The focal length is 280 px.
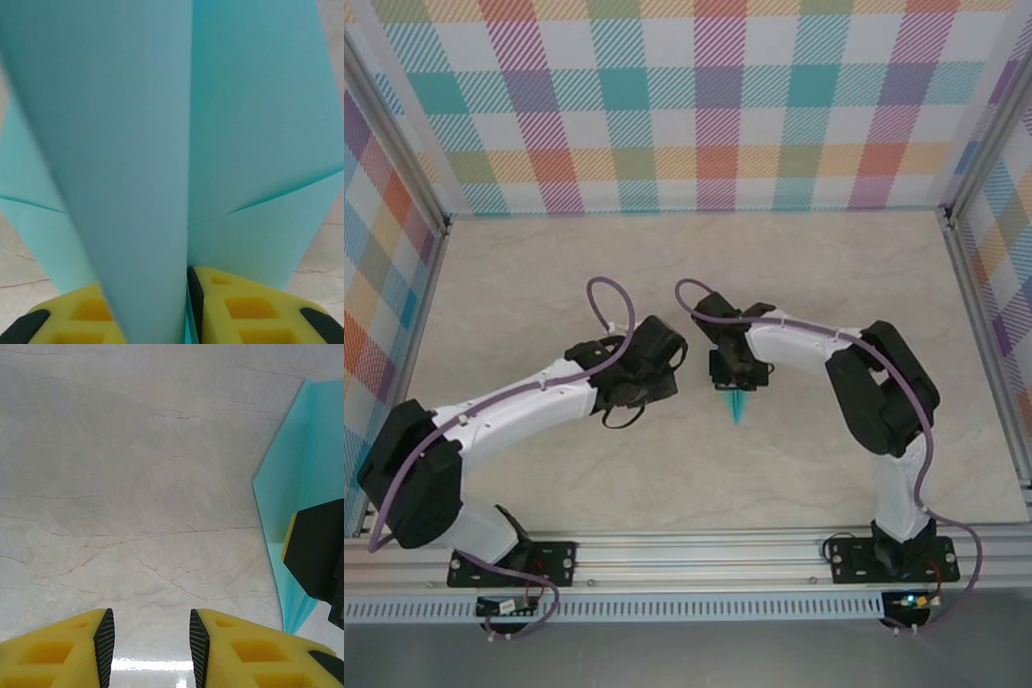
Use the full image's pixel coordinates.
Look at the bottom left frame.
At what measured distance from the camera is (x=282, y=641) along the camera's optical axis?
6.9 centimetres

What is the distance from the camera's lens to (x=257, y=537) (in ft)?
0.719

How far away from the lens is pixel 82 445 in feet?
0.582

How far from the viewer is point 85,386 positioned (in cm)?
17.8

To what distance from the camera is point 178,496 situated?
19.9 cm

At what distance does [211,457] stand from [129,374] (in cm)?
8.0

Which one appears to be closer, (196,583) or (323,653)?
(323,653)

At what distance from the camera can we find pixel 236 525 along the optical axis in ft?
0.701

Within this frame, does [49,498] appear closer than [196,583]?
Yes

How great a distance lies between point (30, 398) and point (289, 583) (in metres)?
0.228

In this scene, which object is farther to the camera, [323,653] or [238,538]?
[238,538]

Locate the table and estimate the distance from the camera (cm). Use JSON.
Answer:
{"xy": [68, 451], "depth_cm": 17.4}

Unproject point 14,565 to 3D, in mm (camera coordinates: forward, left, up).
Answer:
(164, 97, -31)

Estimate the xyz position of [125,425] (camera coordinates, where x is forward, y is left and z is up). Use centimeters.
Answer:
(18.6, 3.1, 6.1)

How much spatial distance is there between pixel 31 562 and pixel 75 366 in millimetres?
128

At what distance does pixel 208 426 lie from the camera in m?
0.206

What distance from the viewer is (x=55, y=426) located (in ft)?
0.564

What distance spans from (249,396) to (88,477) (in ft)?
0.445
